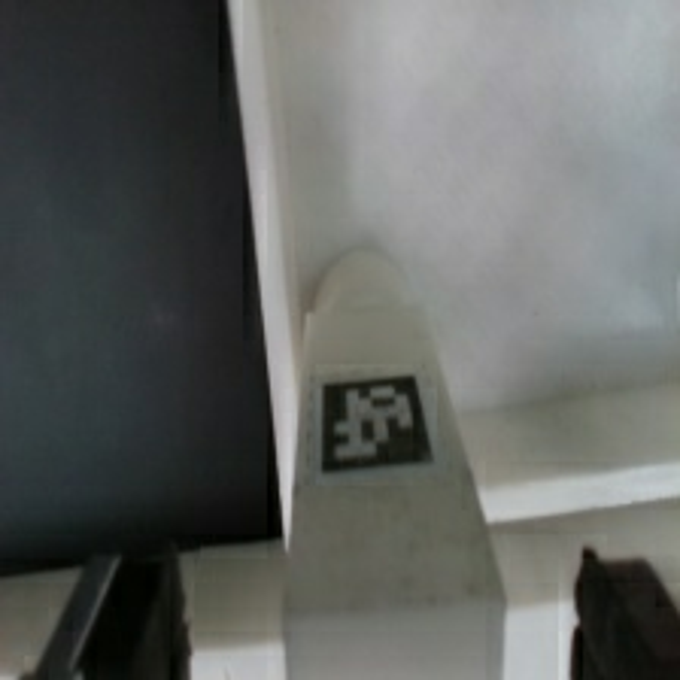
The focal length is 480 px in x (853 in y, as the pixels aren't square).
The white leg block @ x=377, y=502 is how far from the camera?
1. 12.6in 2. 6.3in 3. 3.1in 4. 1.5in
3
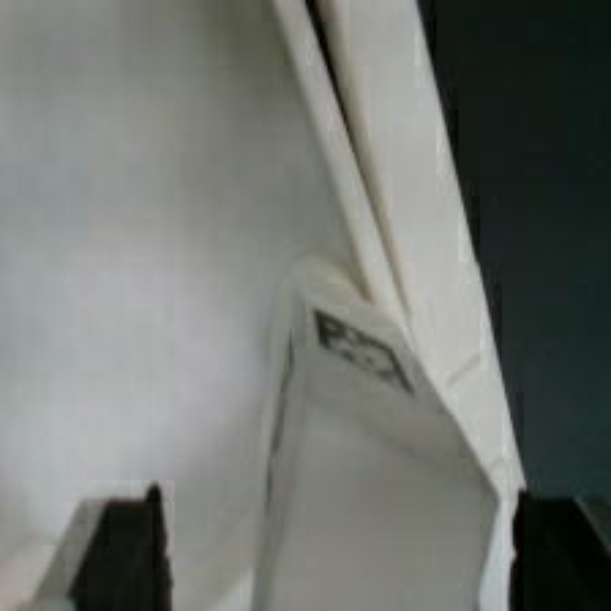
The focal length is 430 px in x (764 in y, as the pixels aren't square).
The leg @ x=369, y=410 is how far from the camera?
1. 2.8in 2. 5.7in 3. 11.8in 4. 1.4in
1
